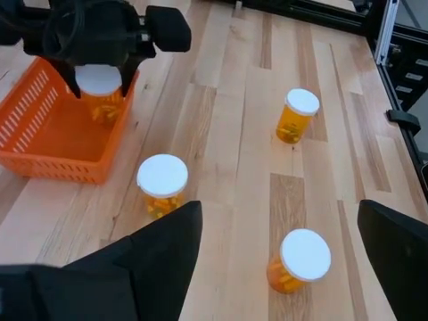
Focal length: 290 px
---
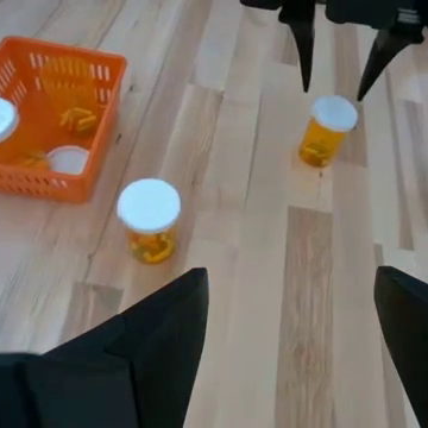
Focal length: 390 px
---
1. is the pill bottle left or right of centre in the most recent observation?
left
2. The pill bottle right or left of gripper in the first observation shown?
right
